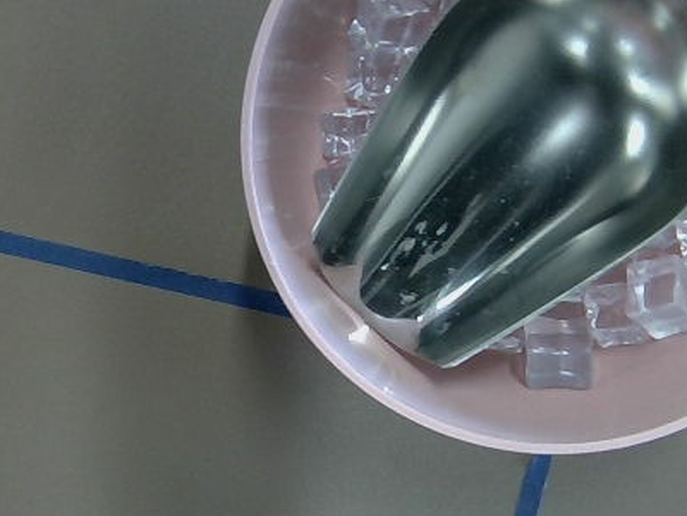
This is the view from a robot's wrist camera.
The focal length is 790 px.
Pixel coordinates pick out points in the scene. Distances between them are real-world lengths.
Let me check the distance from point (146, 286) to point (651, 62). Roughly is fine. approx. 224 mm
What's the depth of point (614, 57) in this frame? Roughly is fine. approx. 249 mm
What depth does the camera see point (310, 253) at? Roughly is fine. approx. 290 mm
